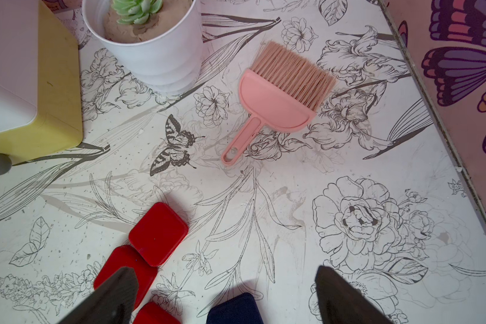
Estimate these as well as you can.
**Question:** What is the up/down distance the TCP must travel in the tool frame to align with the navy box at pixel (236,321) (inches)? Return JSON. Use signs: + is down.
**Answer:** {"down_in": 5.9}

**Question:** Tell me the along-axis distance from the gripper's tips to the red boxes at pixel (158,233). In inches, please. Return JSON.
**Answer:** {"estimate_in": 4.8}

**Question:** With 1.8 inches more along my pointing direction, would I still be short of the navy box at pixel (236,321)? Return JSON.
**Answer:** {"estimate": true}

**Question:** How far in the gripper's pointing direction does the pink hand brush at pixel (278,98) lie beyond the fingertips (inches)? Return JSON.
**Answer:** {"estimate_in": 9.4}

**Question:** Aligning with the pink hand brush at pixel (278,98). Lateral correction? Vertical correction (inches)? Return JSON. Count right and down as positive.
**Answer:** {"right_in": 2.9, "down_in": -1.6}

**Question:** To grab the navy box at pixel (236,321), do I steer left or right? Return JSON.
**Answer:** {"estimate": "right"}

